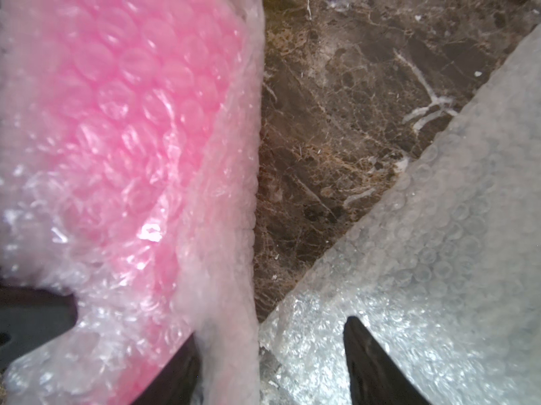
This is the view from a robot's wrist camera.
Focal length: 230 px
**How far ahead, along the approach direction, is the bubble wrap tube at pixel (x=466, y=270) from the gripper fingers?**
0.04m

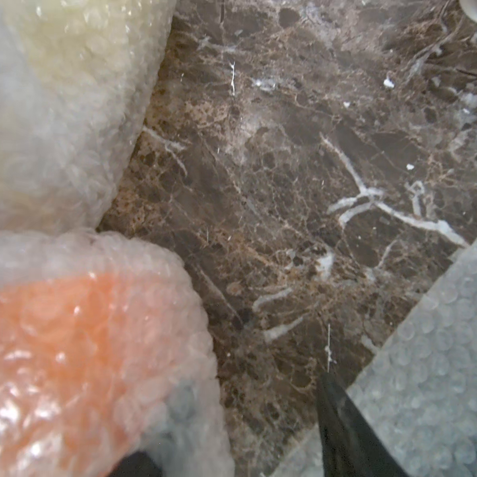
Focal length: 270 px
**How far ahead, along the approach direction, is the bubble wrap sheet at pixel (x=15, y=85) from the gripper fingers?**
0.05m

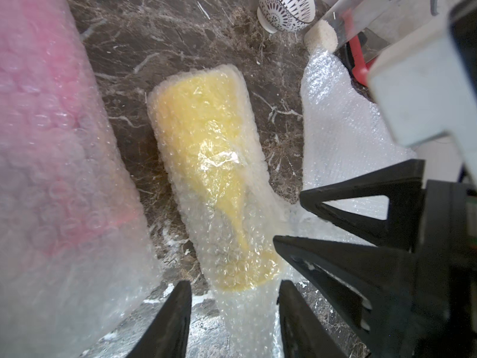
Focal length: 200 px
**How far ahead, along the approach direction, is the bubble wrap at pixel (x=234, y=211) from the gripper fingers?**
0.08m

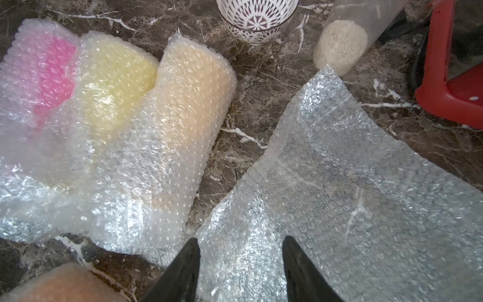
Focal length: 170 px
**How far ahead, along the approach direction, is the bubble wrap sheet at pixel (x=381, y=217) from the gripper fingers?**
0.10m

